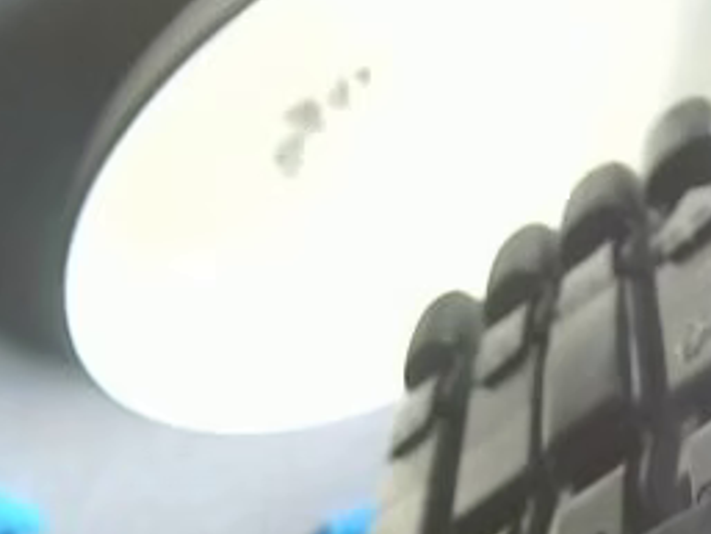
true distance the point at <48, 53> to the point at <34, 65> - 3 mm
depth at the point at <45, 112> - 196 mm
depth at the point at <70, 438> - 296 mm
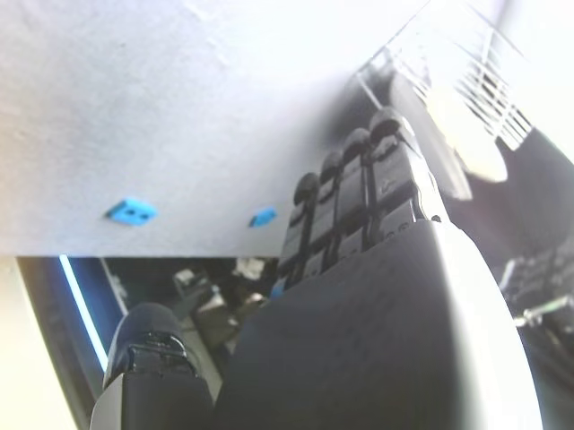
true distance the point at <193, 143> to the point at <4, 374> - 398 mm
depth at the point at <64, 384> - 417 mm
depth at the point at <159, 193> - 317 mm
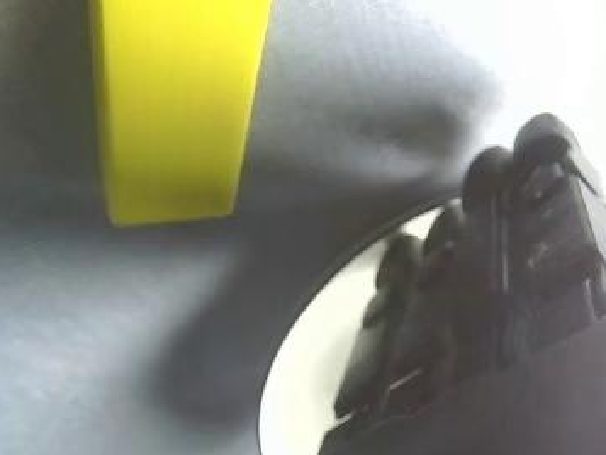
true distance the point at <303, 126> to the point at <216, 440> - 209 mm
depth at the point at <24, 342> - 183 mm
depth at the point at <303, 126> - 156 mm
